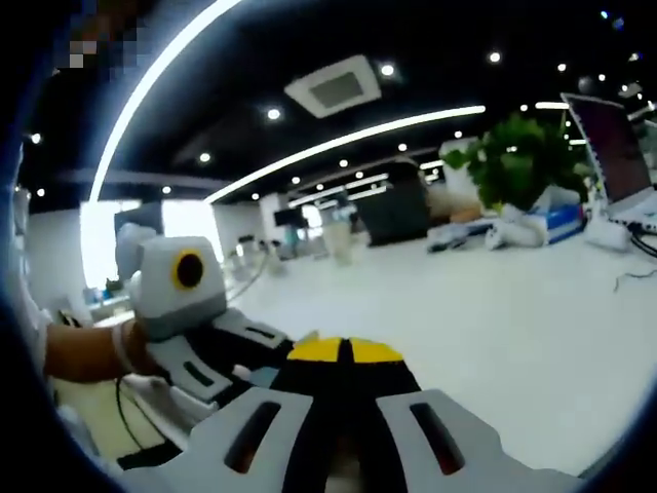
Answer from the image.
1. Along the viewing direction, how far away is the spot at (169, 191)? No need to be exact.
about 384 centimeters
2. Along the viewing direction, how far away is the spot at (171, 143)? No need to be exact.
about 256 centimeters
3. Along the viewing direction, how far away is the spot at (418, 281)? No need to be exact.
about 33 centimeters
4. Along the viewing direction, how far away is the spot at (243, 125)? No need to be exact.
about 300 centimeters
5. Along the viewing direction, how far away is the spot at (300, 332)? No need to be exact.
about 24 centimeters
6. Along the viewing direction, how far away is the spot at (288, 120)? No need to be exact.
about 327 centimeters
